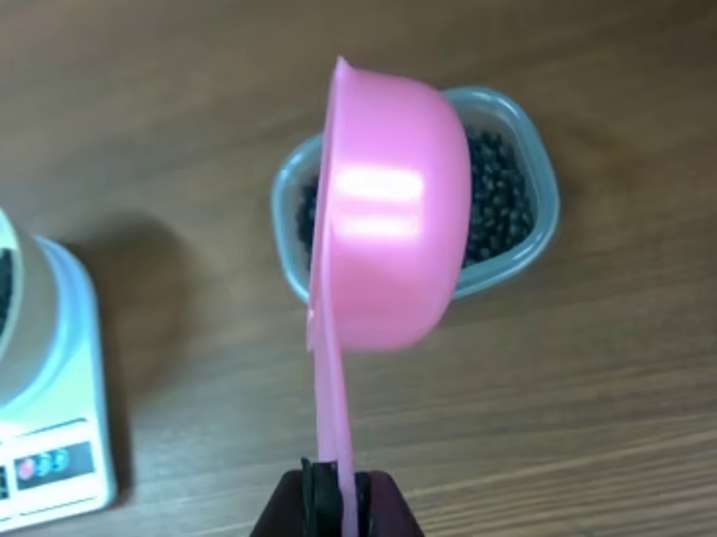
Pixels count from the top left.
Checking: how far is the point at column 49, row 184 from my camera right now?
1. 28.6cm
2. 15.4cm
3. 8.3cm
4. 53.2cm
4

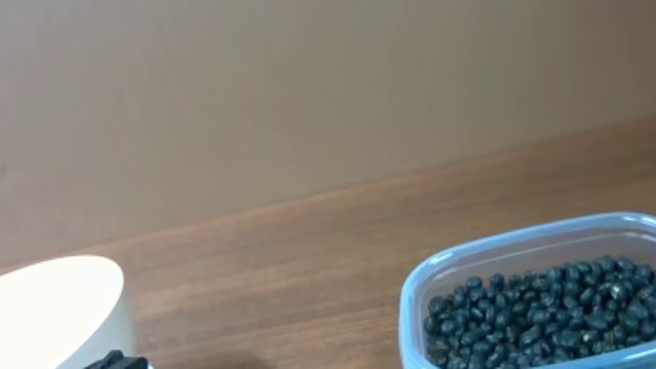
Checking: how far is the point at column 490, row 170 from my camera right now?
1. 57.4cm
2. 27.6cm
1

